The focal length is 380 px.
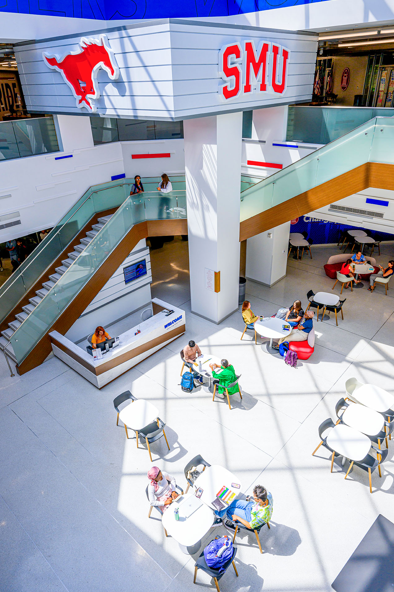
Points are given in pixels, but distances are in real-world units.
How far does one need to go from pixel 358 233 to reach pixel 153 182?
26.1 ft

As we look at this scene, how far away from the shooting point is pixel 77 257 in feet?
30.5

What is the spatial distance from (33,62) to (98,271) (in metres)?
5.21

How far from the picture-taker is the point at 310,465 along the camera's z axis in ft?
20.7

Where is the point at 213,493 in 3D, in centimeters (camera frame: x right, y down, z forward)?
(24, 276, 533)

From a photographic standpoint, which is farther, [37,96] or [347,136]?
[37,96]

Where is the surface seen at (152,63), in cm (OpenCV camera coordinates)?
(-75, -397, 654)

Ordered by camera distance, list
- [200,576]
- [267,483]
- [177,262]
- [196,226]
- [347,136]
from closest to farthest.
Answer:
[200,576]
[267,483]
[347,136]
[196,226]
[177,262]

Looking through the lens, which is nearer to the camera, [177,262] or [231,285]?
[231,285]

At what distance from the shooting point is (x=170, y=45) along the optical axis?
617 centimetres

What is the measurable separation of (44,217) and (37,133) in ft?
6.73

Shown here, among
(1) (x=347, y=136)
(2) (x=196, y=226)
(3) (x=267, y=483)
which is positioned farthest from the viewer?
(2) (x=196, y=226)

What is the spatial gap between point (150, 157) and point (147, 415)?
8597 millimetres

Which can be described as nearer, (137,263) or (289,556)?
(289,556)

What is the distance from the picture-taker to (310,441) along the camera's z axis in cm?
675

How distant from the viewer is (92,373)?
7962mm

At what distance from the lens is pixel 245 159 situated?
11.7 metres

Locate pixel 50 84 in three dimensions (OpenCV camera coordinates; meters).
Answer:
(-3.50, -5.03, 9.08)

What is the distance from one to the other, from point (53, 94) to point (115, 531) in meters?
9.26

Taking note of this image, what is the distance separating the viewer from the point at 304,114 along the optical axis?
10125 mm

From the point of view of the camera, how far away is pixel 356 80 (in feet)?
43.4

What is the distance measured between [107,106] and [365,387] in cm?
749

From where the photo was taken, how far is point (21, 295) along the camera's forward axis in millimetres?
9854
